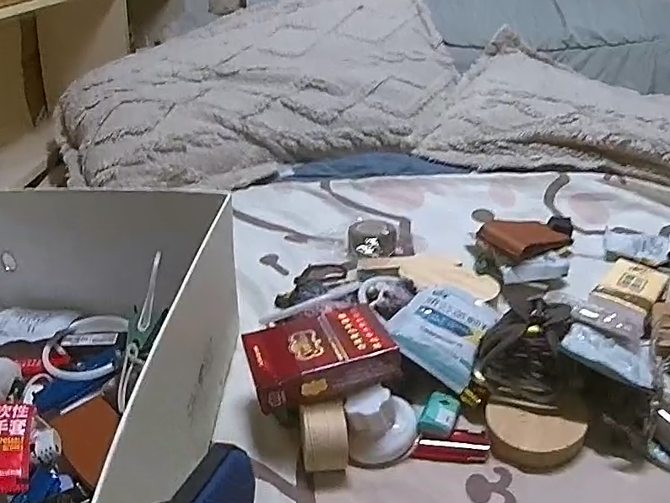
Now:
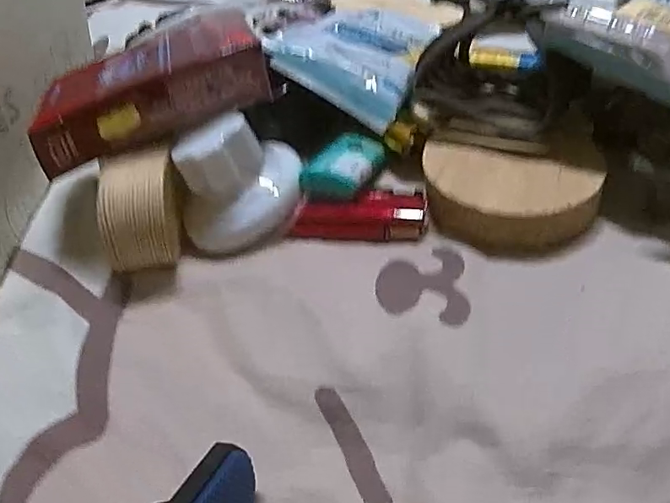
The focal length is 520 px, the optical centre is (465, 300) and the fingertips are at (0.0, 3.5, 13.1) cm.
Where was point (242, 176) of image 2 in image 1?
[388, 424]
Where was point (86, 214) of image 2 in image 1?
[265, 426]
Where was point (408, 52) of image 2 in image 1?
[471, 334]
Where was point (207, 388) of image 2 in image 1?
out of view
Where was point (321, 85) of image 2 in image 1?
[422, 361]
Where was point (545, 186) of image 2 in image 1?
[555, 433]
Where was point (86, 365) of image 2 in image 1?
out of view
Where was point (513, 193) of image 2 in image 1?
[538, 438]
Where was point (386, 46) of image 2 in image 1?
[456, 328]
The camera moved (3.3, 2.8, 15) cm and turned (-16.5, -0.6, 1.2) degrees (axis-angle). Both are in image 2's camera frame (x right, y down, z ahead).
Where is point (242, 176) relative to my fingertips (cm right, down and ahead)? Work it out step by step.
Match in image 1: (388, 424)
Lens distortion: too large to triangulate
Depth ≈ 16.0 cm
Right of the camera ≈ -7.5 cm
Down from the camera ≈ -4.2 cm
Offset = (right, down, depth) - fingertips = (-7.5, -4.2, 16.0) - (0.0, 3.5, 13.1) = (-7.5, -7.7, 2.9) cm
Would closing now pinch that exact spot? no
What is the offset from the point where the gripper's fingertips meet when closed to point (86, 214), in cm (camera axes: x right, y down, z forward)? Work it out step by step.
Match in image 1: (265, 426)
Lens distortion: too large to triangulate
Depth ≈ 16.8 cm
Right of the camera ≈ -15.4 cm
Down from the camera ≈ -3.5 cm
Offset = (right, down, depth) - fingertips = (-15.4, -3.5, 16.8) - (0.0, 3.5, 13.1) = (-15.4, -7.0, 3.7) cm
Would closing now pinch that exact spot? no
